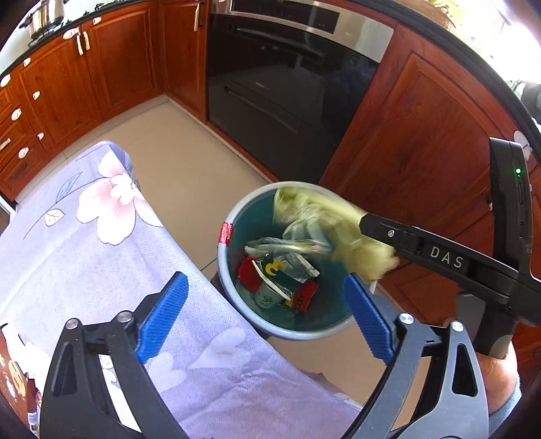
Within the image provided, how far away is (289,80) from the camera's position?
1.479 ft

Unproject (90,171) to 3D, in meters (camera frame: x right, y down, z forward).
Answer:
(-0.259, -0.072, 0.224)

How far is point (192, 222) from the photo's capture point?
2.454 feet

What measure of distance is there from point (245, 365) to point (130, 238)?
174 mm

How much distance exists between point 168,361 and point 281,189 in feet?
0.91

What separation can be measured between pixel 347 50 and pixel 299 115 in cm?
23.8

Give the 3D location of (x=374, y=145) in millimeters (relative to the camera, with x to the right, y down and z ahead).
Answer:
(247, -166, 398)

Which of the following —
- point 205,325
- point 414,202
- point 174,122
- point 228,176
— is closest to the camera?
point 205,325

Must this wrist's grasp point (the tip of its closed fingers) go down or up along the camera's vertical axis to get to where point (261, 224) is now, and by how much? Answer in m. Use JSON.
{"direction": "up", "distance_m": 0.025}

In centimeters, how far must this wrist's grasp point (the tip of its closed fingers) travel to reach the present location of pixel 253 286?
32.3

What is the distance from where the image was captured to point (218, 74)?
620 millimetres

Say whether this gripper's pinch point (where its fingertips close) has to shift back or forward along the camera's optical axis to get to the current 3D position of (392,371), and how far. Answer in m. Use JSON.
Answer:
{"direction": "back", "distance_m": 0.088}

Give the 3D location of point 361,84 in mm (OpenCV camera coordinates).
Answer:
(202, -279, 327)

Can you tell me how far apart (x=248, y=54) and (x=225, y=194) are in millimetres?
536

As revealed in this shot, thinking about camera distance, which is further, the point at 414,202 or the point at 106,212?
the point at 414,202

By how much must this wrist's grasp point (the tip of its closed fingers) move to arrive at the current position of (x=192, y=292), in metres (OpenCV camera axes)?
(-0.067, 0.034, 0.048)

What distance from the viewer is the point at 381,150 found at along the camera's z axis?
390mm

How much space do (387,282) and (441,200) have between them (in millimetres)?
380

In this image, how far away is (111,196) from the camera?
0.21 meters

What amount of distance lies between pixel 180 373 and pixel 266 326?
0.11 m

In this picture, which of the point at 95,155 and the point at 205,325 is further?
the point at 95,155

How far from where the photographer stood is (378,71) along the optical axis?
0.913ft

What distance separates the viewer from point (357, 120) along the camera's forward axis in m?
0.39

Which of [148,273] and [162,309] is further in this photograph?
[148,273]

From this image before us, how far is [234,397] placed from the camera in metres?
0.13

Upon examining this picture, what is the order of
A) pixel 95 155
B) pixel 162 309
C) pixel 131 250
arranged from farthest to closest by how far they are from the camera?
pixel 95 155, pixel 131 250, pixel 162 309

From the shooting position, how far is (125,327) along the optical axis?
0.06 meters
